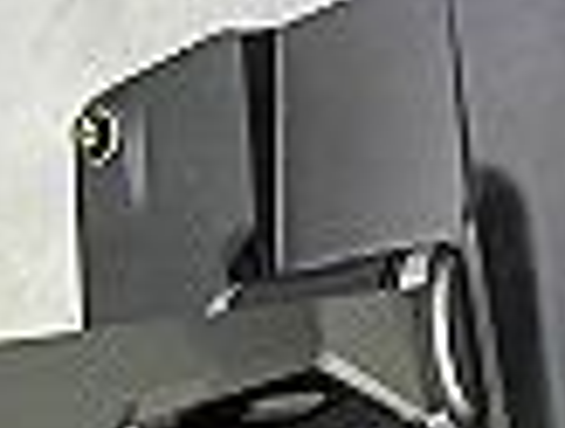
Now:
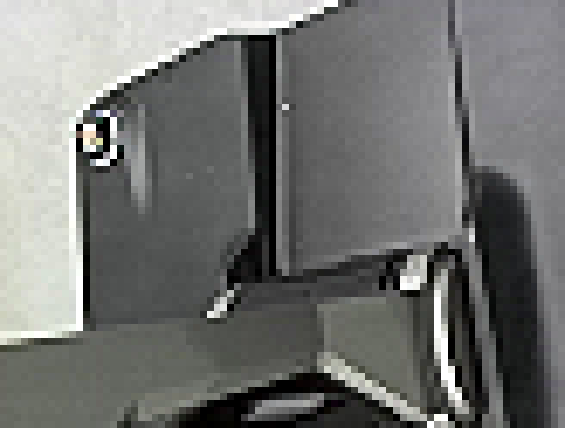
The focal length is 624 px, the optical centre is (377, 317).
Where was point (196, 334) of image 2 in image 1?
[194, 334]
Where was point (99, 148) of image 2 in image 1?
[97, 145]
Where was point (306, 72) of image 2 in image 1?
[305, 71]
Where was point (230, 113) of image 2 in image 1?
[229, 112]
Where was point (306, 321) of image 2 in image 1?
[306, 320]
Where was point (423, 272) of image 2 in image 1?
[423, 272]
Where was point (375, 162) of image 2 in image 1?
[374, 160]
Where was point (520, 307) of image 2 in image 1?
[520, 305]
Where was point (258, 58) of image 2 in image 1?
[257, 57]
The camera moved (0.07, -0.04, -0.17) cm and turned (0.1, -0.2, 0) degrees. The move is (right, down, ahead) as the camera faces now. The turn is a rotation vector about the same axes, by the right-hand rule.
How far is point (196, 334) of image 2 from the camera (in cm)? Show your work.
In image 1: (194, 334)
Lens distortion: small
With the camera's turn undone = (194, 334) rotated by (-0.1, 0.2, 0) degrees = (196, 335)
Shift in y = 335 - 334 = 1 px, too small to triangulate
Estimated depth ≈ 22.7 cm
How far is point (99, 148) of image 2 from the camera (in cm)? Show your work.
In image 1: (97, 145)
Lens distortion: small
With the camera's turn undone = (97, 145) rotated by (-0.1, 0.2, 0) degrees = (100, 146)
Shift in y = 146 - 148 = -2 px, too small to triangulate
Estimated depth ≈ 60.9 cm
